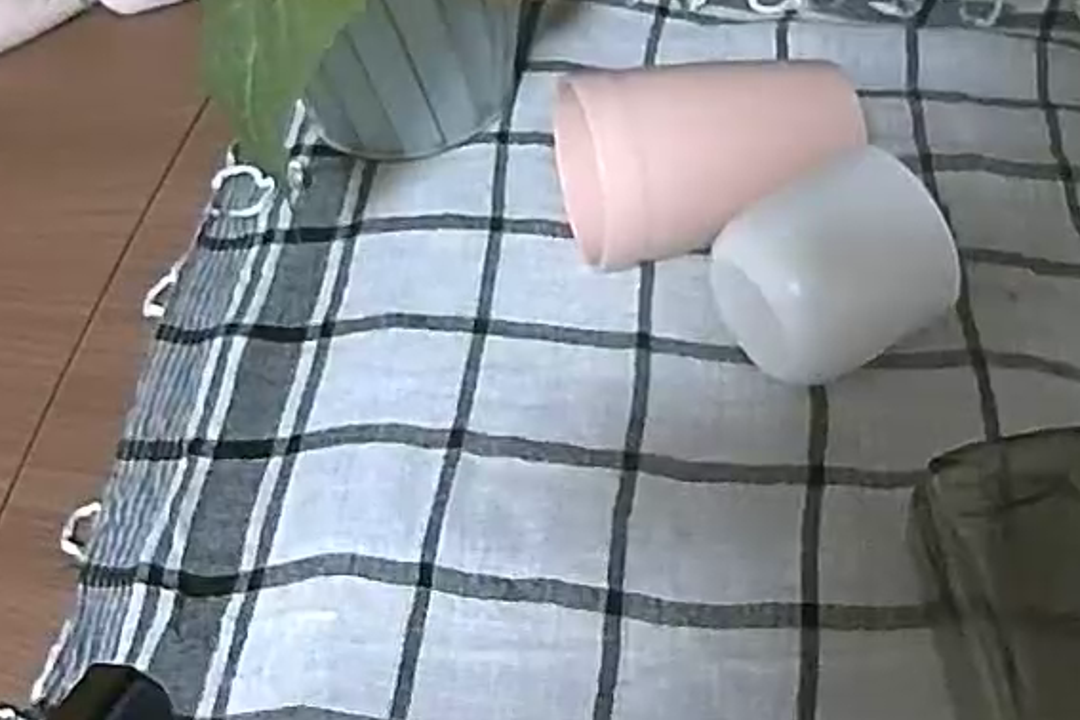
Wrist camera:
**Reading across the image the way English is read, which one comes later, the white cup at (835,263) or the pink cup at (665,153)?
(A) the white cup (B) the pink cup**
A

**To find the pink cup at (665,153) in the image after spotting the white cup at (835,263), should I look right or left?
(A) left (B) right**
A

